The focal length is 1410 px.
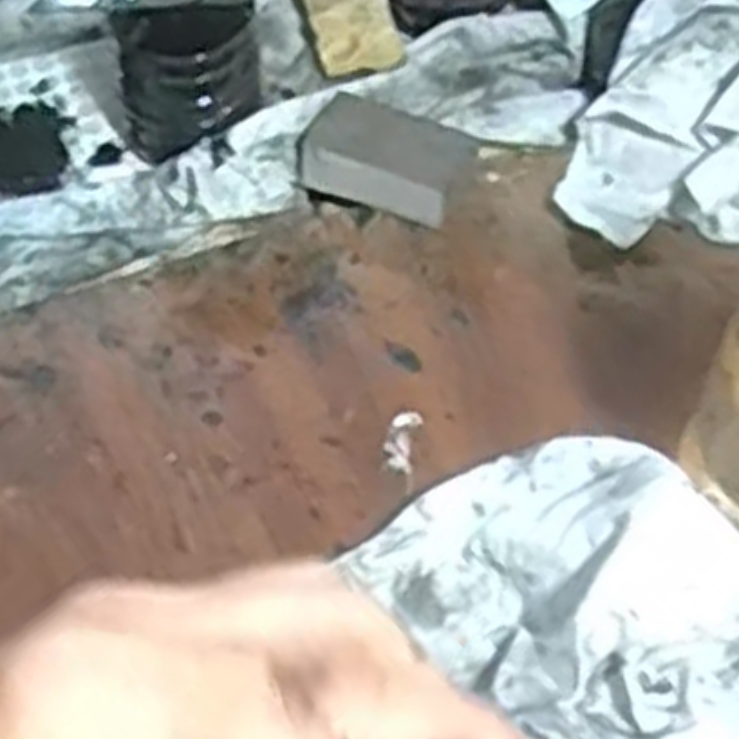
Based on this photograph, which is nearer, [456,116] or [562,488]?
[562,488]

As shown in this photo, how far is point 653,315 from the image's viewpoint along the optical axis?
57.6 centimetres

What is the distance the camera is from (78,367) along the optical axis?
22.27 inches

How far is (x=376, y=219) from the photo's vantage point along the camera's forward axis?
0.61 metres

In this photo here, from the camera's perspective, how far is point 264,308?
22.93 inches

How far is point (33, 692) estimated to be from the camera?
22.9 cm

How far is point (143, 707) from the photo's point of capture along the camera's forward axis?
9.03 inches

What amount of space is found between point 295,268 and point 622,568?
0.20 m

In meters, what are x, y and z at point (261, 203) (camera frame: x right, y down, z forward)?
(-0.048, -0.073, 0.616)

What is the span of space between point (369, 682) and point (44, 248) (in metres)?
0.42

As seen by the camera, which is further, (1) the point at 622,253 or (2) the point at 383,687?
(1) the point at 622,253

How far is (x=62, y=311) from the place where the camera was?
22.88 inches

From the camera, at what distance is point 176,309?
22.85 inches

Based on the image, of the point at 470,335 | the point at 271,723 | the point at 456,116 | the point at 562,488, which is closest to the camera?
the point at 271,723

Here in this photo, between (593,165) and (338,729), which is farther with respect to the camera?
(593,165)

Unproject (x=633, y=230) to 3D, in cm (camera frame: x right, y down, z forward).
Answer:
(11.2, -5.9, 60.0)

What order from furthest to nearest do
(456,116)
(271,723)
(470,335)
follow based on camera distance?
(456,116) > (470,335) > (271,723)

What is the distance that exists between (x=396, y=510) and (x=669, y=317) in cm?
14.2

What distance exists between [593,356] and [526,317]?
1.23 inches

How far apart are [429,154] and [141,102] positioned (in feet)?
0.41

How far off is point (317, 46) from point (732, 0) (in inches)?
7.38

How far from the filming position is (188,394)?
56.0cm

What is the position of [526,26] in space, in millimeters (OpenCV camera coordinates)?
(74, -162, 662)
